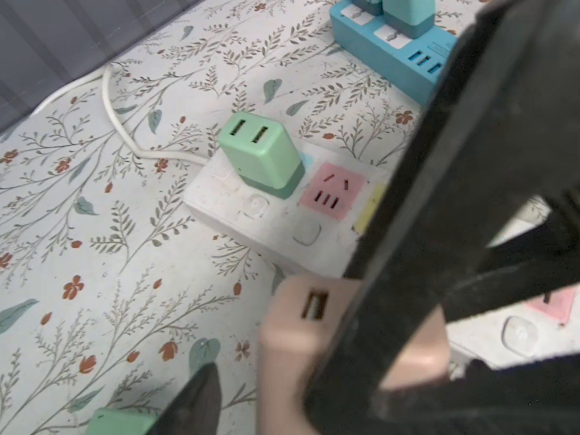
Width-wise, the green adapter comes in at 57mm.
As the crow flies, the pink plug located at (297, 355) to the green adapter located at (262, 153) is 153mm.
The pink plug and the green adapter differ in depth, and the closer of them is the pink plug.
